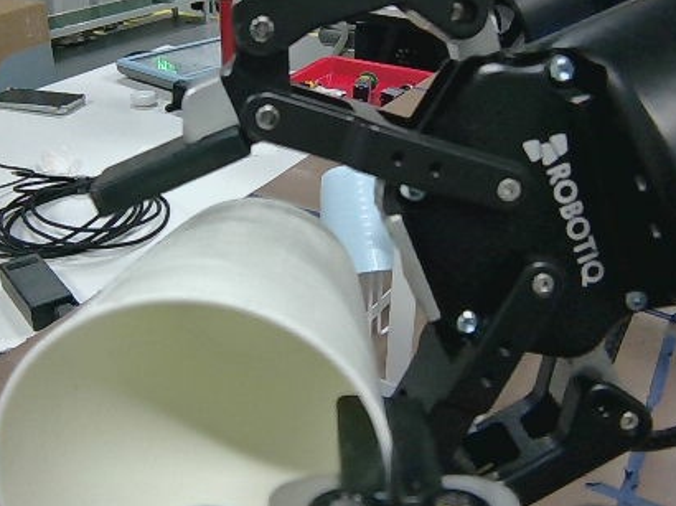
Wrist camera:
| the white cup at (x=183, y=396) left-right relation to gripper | left |
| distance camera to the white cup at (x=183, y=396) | 8 in |
